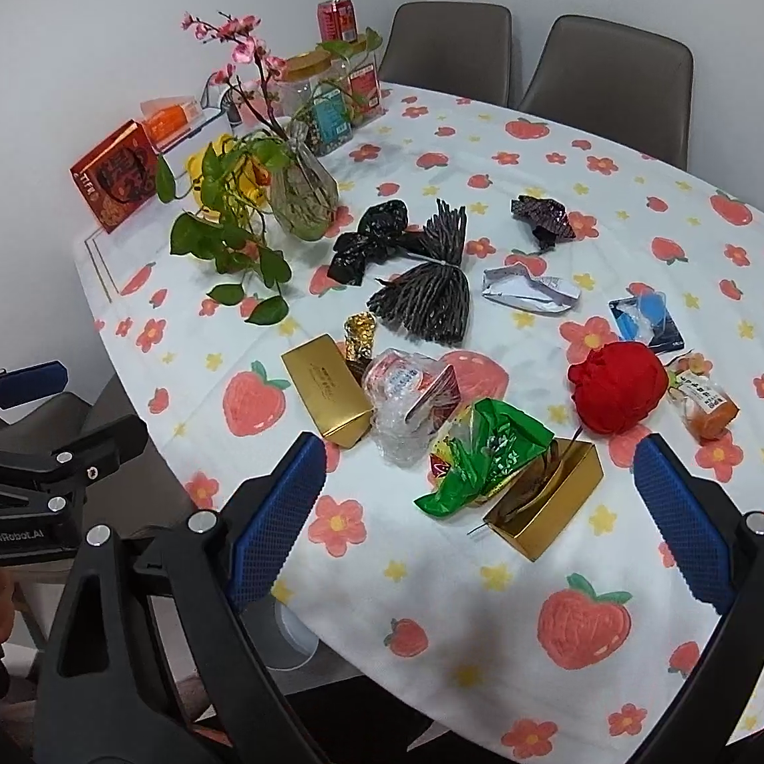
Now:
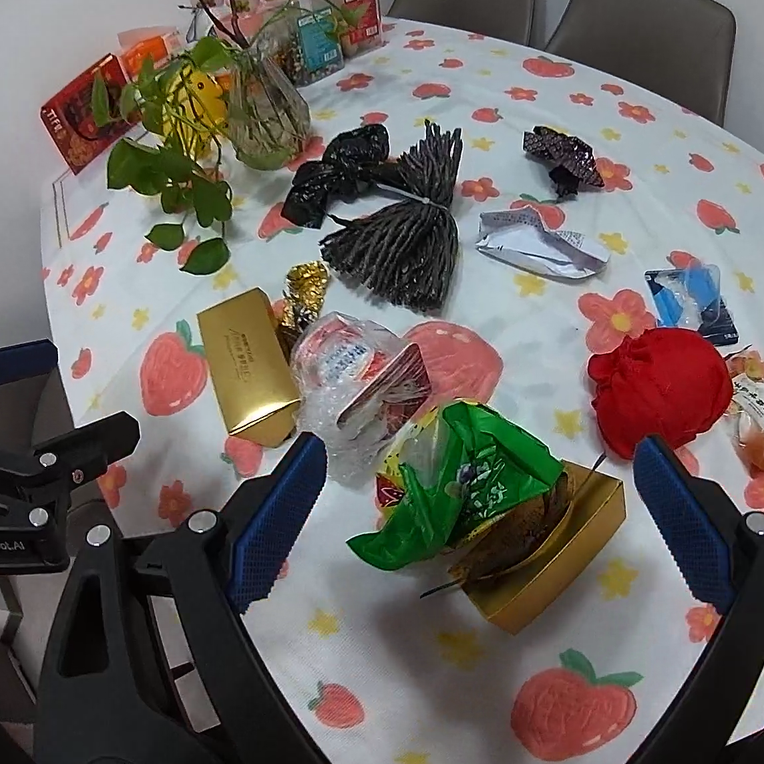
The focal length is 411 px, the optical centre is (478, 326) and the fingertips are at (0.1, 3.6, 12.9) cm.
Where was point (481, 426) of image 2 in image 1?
[500, 411]
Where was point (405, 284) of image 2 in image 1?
[434, 325]
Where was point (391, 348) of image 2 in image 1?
[434, 369]
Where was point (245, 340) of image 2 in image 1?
[325, 371]
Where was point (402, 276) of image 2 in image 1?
[431, 319]
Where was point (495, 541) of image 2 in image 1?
[514, 491]
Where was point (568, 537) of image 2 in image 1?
[561, 482]
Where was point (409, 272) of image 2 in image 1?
[436, 316]
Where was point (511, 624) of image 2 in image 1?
[530, 553]
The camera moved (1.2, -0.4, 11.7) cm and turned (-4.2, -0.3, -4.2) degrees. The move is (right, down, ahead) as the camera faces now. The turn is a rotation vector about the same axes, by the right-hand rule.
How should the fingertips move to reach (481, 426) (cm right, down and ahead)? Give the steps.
Same point in image 1: (500, 411)
Lens distortion: small
With the camera's turn undone = (500, 411) rotated by (4.2, 0.3, 4.2) degrees = (497, 381)
Shift in y = 381 - 426 = -45 px
Pixels from centre = 381 - 326 = 55 px
Depth = (focal length * move down - pixels from centre * move ahead) / shift = (411 * (-0.4) - 55 * 11.7) / (-45) = (-164.4 - 643.5) / (-45) = -807.9 / (-45) = 18.0 cm
Right of the camera = (x - centre x) * depth / focal length = (481 - 478) * 18.0 / 411 = 0.1 cm
Down from the camera = (y - centre y) * depth / focal length = (426 - 326) * 18.0 / 411 = 4.4 cm
From the fingertips = (right, down, depth) - fingertips = (0.1, 4.4, 18.0) - (0.1, 3.6, 12.9) = (0.0, 0.8, 5.1) cm
Between the fingers? no
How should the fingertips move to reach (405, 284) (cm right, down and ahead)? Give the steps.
Same point in image 1: (434, 325)
Lens distortion: small
With the camera's turn undone = (434, 325) rotated by (4.2, 0.3, 4.2) degrees = (437, 292)
Shift in x = 437 - 405 = 32 px
Pixels from centre = 437 - 478 = -41 px
Depth = (focal length * move right - pixels from centre * move ahead) / shift = (411 * 1.2 - (-41) * 11.7) / 32 = (493.2 - (-479.7)) / 32 = 972.9 / 32 = 30.4 cm
Right of the camera = (x - centre x) * depth / focal length = (405 - 478) * 30.4 / 411 = -5.4 cm
Down from the camera = (y - centre y) * depth / focal length = (284 - 326) * 30.4 / 411 = -3.1 cm
From the fingertips = (right, down, depth) - fingertips = (-5.4, -3.1, 30.4) - (0.1, 3.6, 12.9) = (-5.5, -6.7, 17.5) cm
Between the fingers? no
